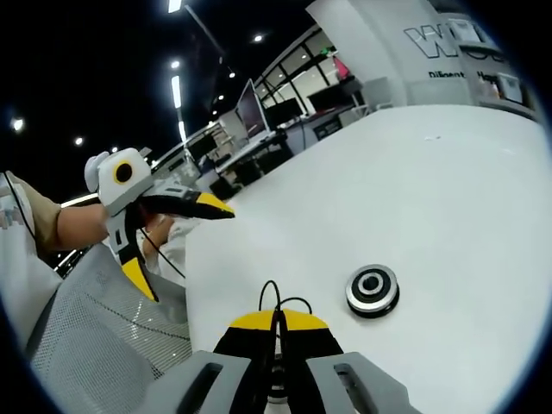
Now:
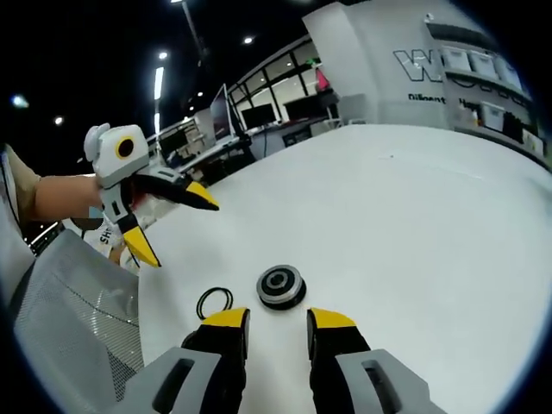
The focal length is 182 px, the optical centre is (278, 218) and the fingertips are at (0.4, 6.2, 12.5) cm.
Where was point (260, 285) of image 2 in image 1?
[349, 288]
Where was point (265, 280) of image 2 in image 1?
[356, 283]
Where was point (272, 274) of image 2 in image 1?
[364, 277]
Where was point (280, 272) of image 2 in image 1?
[370, 274]
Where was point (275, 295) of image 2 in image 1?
[367, 302]
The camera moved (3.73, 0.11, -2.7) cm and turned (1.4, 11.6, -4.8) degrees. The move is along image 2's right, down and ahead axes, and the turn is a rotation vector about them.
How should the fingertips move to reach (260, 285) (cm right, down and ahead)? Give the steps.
In image 1: (349, 288)
Lens distortion: too large to triangulate
Estimated depth: about 16.0 cm
Right of the camera: about -1.7 cm
Down from the camera: about 6.2 cm
From the fingertips = (right, down, depth) - fingertips = (-1.7, 6.2, 16.0) - (0.4, 6.2, 12.5) = (-2.1, 0.0, 3.5) cm
Is that point where the fingertips would close? no
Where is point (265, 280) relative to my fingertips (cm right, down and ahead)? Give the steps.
In image 1: (356, 283)
Lens distortion: too large to triangulate
Estimated depth: about 16.2 cm
Right of the camera: about -1.2 cm
Down from the camera: about 5.8 cm
From the fingertips = (right, down, depth) - fingertips = (-1.2, 5.8, 16.2) - (0.4, 6.2, 12.5) = (-1.6, -0.4, 3.7) cm
Is that point where the fingertips would close? no
